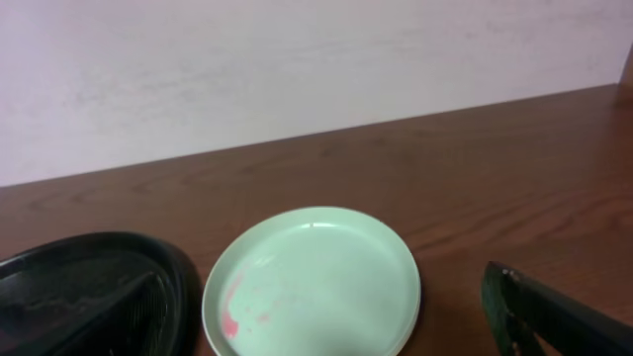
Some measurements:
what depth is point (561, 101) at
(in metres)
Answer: Maybe 0.571 metres.
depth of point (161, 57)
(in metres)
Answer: It's 0.537 metres away.
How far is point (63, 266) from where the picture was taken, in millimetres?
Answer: That's 391 millimetres.
